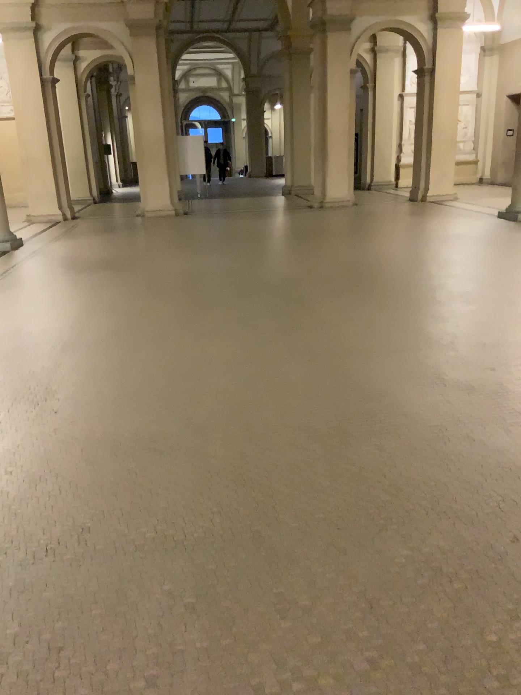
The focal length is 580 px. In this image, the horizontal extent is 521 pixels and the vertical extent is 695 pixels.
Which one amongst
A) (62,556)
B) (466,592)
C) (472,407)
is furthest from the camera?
(472,407)

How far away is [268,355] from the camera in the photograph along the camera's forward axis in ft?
14.2

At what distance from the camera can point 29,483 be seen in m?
2.77

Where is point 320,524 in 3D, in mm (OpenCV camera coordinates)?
(252, 763, 2389)

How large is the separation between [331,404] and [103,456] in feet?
4.45

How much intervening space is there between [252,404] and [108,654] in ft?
6.13

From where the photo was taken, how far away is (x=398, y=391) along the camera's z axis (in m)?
3.63

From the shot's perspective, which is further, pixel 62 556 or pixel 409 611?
pixel 62 556

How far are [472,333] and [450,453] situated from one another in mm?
1941

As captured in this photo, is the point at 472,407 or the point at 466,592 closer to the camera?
the point at 466,592

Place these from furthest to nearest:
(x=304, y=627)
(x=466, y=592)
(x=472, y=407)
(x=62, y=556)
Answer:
(x=472, y=407), (x=62, y=556), (x=466, y=592), (x=304, y=627)

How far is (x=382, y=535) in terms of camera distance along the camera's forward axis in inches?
90.9

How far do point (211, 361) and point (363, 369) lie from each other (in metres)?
1.11

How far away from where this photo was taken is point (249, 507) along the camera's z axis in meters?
2.52

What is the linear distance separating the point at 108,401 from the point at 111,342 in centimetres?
118

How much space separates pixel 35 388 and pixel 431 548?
279 cm

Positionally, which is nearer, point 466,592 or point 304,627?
point 304,627

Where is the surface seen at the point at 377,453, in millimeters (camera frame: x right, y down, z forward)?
(596, 574, 2912)

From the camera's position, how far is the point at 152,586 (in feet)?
6.84

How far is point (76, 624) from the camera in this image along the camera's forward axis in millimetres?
1933

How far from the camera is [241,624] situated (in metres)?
1.90

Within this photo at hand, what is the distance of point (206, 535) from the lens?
7.72 feet

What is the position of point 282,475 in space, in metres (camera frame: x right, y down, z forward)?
(0.11, 0.65, 2.76)
